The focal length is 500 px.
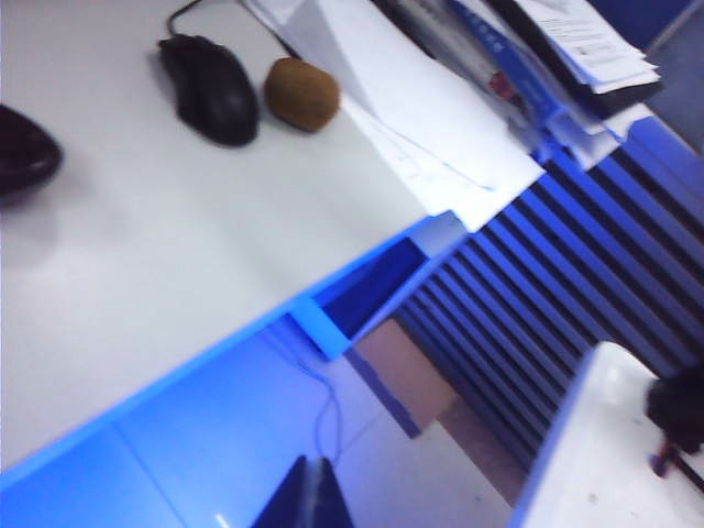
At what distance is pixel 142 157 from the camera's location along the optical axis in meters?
0.359

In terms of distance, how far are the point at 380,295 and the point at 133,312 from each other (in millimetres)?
736

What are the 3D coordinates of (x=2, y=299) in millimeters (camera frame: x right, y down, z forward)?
(-188, 18, 263)

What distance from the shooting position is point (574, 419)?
416mm

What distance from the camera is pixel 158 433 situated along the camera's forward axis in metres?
0.924

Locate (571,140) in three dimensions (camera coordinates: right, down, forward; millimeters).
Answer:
(264, -157, 631)

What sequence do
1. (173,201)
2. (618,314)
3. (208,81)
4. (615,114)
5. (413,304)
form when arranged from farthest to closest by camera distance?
(413,304) > (618,314) > (615,114) > (208,81) > (173,201)

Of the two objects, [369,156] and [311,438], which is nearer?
[369,156]

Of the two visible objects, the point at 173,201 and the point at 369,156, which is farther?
the point at 369,156

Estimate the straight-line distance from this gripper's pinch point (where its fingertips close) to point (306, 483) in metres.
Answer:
0.005

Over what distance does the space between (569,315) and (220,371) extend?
2.409 feet

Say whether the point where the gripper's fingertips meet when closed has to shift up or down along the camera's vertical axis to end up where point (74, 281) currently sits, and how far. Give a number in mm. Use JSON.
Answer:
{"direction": "up", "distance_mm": 29}

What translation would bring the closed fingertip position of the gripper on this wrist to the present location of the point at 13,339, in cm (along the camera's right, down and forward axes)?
(-16.8, 0.0, 16.0)

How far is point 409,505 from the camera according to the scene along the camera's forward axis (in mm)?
1067

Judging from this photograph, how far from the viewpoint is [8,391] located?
0.241 metres

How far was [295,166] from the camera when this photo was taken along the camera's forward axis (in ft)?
1.406

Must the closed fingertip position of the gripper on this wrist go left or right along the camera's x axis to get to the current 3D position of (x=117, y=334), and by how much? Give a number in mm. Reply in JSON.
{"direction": "left", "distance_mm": 127}

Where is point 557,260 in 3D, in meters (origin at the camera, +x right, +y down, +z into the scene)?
(0.392, -0.010, 1.002)

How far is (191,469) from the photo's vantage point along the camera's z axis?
915 mm

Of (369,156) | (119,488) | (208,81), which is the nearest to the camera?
(208,81)

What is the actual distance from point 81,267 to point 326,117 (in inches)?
9.61

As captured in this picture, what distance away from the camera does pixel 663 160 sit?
2.687 feet

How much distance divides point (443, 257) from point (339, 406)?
1.340 ft

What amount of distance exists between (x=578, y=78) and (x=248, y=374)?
829mm

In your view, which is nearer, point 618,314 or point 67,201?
point 67,201

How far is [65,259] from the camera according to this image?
0.954 feet

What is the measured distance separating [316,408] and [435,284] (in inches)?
15.75
